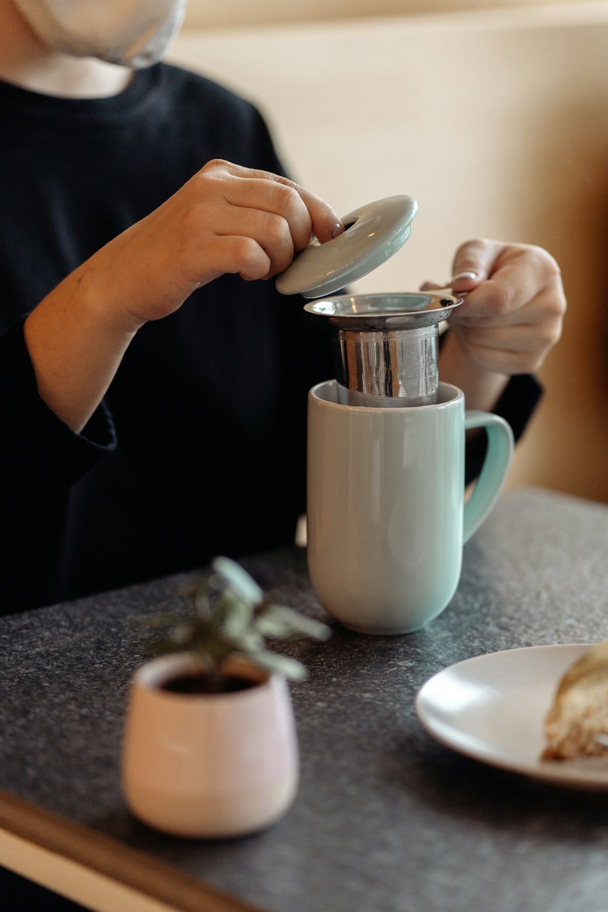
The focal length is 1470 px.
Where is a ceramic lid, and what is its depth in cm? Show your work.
Pixel: (351, 249)
Endpoints: (282, 293), (416, 203)
Span in the image = √((416 − 282)² + (293 − 203)²) = 161 px
Real span ≈ 8.6 cm
Distance = focal length × real span / span in the image = 1470 × 8.6 / 161 = 78.5 cm
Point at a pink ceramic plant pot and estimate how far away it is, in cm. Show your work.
Pixel: (208, 751)
Endpoints: (126, 724), (297, 782)
Span in the image = √((297 − 126)² + (782 − 724)²) = 181 px
Real span ≈ 7.7 cm
Distance = focal length × real span / span in the image = 1470 × 7.7 / 181 = 62.5 cm
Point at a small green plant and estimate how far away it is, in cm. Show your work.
Pixel: (233, 625)
Endpoints: (143, 618), (329, 634)
Span in the image = √((329 − 143)² + (634 − 618)²) = 187 px
Real span ≈ 8.1 cm
Distance = focal length × real span / span in the image = 1470 × 8.1 / 187 = 63.7 cm
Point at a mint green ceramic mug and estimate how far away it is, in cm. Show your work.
Pixel: (394, 504)
Endpoints: (363, 632), (439, 384)
Span in the image = √((439 − 363)² + (632 − 384)²) = 259 px
Real span ≈ 14.6 cm
Distance = focal length × real span / span in the image = 1470 × 14.6 / 259 = 82.9 cm
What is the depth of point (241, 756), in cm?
62.1
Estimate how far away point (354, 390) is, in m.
0.827
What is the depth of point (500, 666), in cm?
76.6
